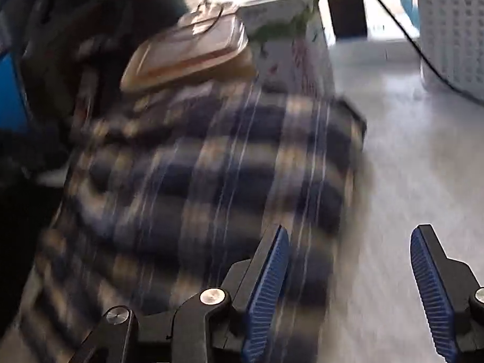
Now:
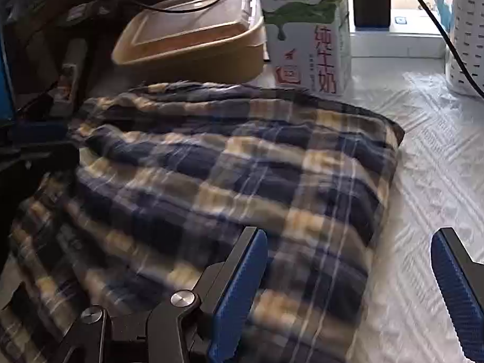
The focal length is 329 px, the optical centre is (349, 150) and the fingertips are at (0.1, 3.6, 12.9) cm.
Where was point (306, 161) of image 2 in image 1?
[278, 161]
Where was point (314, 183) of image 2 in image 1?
[286, 177]
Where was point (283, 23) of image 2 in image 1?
[264, 42]
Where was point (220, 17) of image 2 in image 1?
[213, 42]
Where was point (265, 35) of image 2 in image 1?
[251, 54]
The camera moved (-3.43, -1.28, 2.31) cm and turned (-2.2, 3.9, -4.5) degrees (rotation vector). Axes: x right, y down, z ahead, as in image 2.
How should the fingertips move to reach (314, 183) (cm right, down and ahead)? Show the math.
Same point in image 1: (286, 177)
Lens distortion: small
Corrected for the turn = (286, 177) rotated by (2.2, -3.9, 4.5) degrees = (261, 159)
Disparity in x = 261 - 314 = -53 px
Pixels from centre = 261 - 349 = -88 px
Depth = (focal length × move right - pixels from centre × move ahead) / disparity = (329 × (-3.43) - (-88) × 2.31) / (-53) = (-1128.47 - (-203.28)) / (-53) = -925.19 / (-53) = 17.5 cm
Right of the camera = (x - centre x) × depth / focal length = (314 - 349) × 17.5 / 329 = -1.9 cm
Down from the camera = (y - centre y) × depth / focal length = (183 - 150) × 17.5 / 329 = 1.8 cm
Offset = (right, down, depth) - fingertips = (-1.9, 1.8, 17.5) - (0.1, 3.6, 12.9) = (-2.0, -1.8, 4.6) cm
Between the fingers? no
